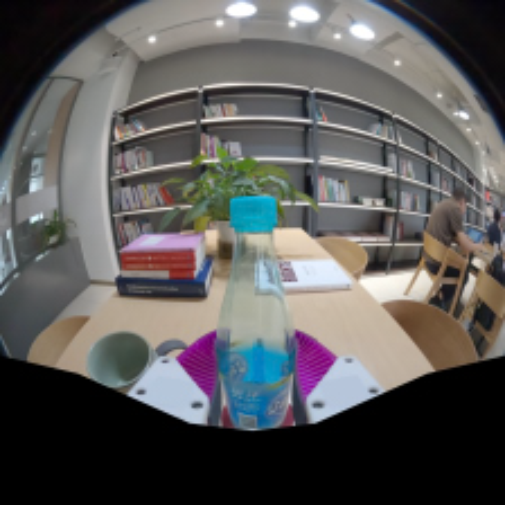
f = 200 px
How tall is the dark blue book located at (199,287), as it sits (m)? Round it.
I'd say 0.05 metres.
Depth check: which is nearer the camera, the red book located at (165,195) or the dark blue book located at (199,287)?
The closer one is the dark blue book.
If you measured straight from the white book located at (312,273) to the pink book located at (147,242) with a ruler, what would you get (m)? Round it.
Around 0.44 metres.
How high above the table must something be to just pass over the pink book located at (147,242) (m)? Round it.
Its top is 0.12 metres up.
